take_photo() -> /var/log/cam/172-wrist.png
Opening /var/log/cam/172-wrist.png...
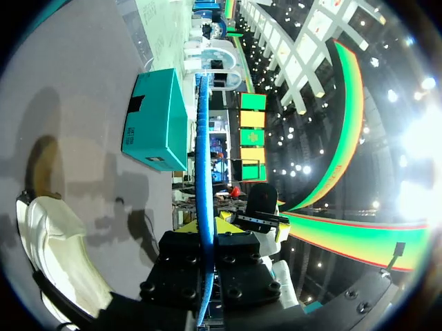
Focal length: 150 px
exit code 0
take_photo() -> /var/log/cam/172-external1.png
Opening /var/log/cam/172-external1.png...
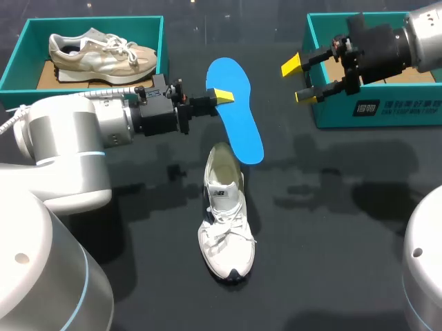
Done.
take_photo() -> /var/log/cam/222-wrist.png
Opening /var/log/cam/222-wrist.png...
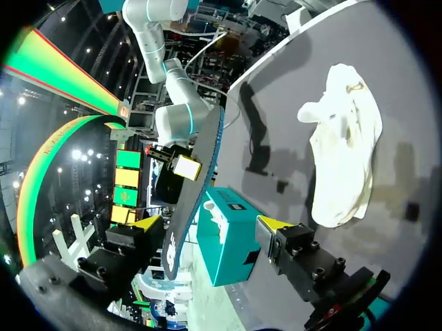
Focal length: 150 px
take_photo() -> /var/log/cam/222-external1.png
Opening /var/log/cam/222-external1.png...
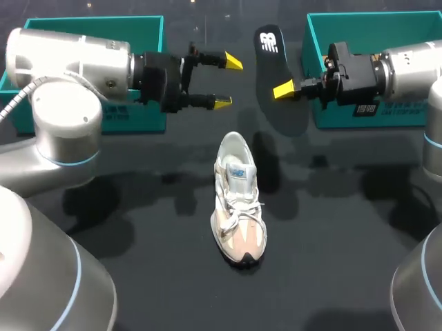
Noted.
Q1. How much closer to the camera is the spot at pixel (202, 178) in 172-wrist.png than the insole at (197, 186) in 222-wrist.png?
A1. 0.09 meters.

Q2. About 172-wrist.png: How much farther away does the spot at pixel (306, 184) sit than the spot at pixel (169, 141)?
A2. About 4.05 meters.

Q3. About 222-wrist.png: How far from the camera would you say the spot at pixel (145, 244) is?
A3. About 0.07 meters.

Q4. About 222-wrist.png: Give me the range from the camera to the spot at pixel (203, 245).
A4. About 0.66 meters.

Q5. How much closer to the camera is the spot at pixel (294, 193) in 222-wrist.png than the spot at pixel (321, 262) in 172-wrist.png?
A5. 3.03 meters.

